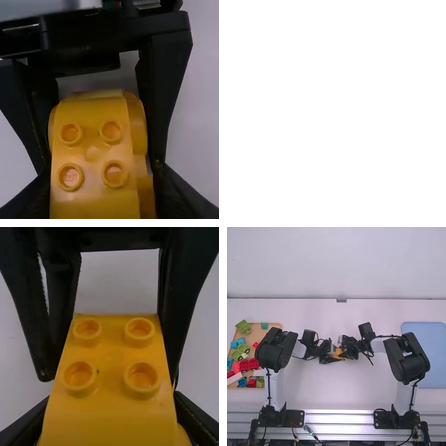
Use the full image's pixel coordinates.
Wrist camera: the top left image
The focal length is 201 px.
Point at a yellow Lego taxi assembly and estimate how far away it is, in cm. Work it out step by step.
Location: (92, 167)
Opposite edges: (51, 155), (147, 154)
Size in the image = √((147 - 51)² + (155 - 154)²) = 96 px
True size ≈ 4.1 cm
Distance from the camera = focal length × true size / size in the image = 201 × 4.1 / 96 = 8.6 cm
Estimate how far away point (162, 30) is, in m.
0.086
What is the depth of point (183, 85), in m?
0.153
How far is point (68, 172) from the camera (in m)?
0.079
